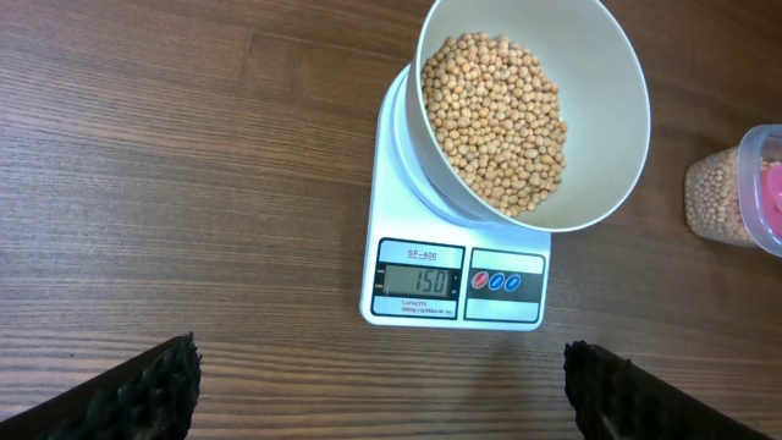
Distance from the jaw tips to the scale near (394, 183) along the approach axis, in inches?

7.7 inches

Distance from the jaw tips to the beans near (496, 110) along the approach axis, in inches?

8.4 inches

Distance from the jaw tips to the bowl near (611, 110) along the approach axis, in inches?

8.5 inches

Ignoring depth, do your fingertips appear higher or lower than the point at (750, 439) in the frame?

higher

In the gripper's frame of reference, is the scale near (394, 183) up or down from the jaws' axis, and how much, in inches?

down 1.2 inches

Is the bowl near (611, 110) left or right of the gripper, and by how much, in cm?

right 15.5 centimeters

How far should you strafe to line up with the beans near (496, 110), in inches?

right 2.9 inches

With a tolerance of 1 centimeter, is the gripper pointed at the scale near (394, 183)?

no

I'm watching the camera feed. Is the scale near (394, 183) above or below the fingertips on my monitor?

above

